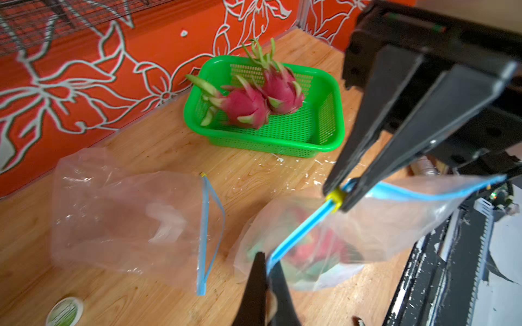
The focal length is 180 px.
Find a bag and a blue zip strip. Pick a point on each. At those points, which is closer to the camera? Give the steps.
Bag: pixel (144, 224), depth ≈ 38.5 cm
Blue zip strip: pixel (202, 277), depth ≈ 34.9 cm
Comparison: 34.9 < 38.5
Answer: blue zip strip
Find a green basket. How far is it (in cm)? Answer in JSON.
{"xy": [305, 132], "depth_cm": 53.3}
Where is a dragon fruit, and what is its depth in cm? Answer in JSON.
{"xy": [243, 105], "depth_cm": 44.2}
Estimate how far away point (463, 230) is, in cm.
43.2
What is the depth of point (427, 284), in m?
0.38
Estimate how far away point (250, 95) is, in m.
0.45
